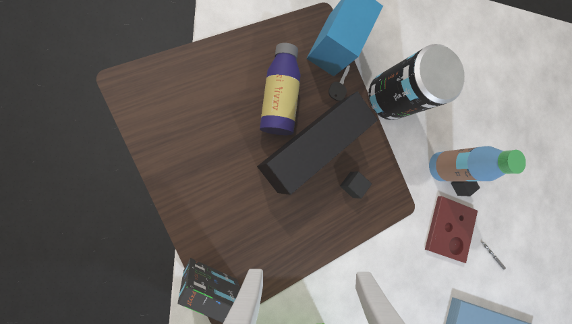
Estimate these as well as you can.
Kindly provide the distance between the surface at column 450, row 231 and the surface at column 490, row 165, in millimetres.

137

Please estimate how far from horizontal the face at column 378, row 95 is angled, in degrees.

90

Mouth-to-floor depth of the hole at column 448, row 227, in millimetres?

5

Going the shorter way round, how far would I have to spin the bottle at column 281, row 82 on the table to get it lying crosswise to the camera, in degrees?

83

